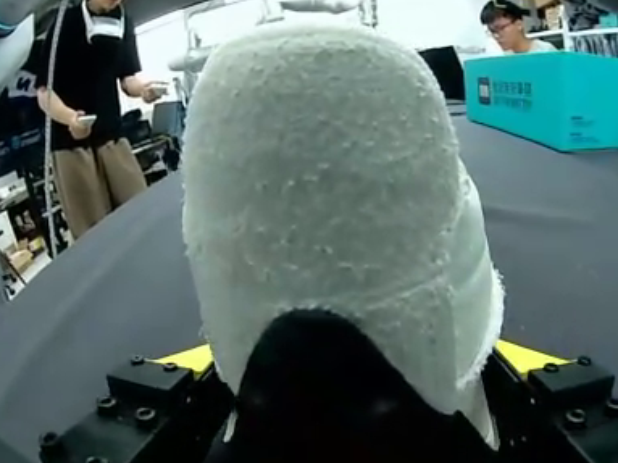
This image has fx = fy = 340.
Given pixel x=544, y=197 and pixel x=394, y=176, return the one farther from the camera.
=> Pixel x=544, y=197
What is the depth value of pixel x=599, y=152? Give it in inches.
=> 12.8 inches
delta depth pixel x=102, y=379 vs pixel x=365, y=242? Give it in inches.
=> 3.2 inches
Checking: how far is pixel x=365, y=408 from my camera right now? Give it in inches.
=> 2.4 inches
